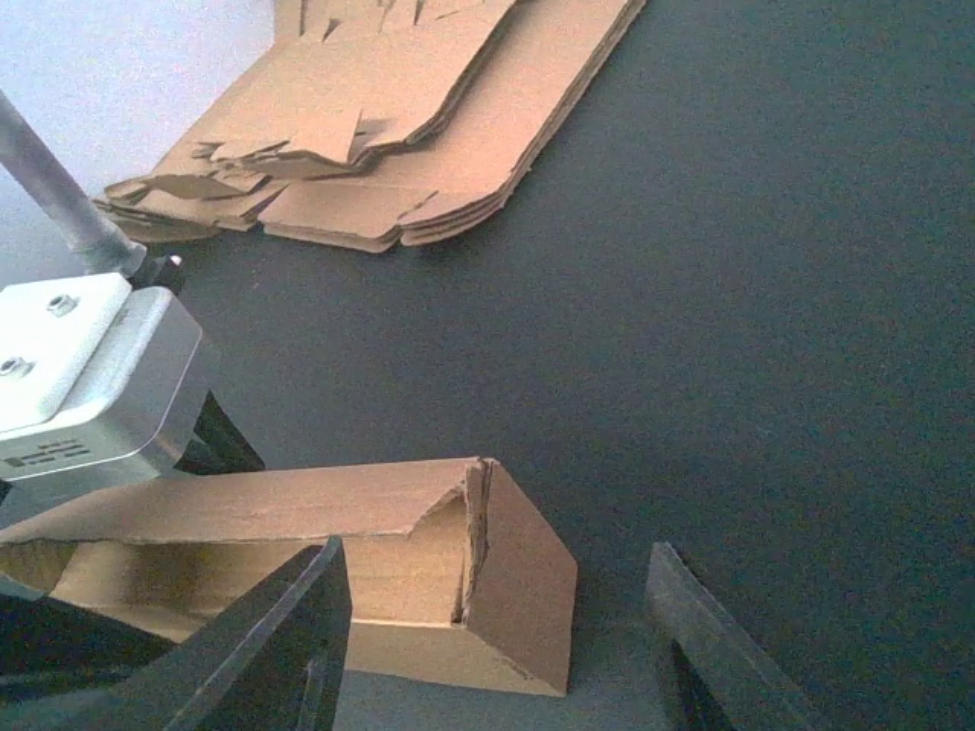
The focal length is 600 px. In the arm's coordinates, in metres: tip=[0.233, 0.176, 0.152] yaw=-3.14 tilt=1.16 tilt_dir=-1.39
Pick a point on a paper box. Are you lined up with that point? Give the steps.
Paper box: pixel (462, 577)
Spot straight below the gripper: (657, 715)
Gap right in the picture ≈ -0.034 m
Gap up in the picture ≈ 0.024 m
Picture right, in the arm's axes = (cos(yaw), sin(yaw)) = (cos(-3.14), sin(-3.14)) = (-1.000, -0.002)
Picture up, in the arm's axes = (-sin(yaw), cos(yaw)) = (0.002, -1.000)
Move = gap right * picture right + gap up * picture up = -0.034 * (-1.000, -0.002) + 0.024 * (0.002, -1.000) = (0.034, -0.024) m
Target = tip + move = (0.233, 0.176) + (0.034, -0.024) = (0.267, 0.152) m
Distance to move = sqrt(0.034^2 + (-0.024)^2) = 0.042 m
Lined up (within 0.02 m)? 0.042 >= 0.02, so no
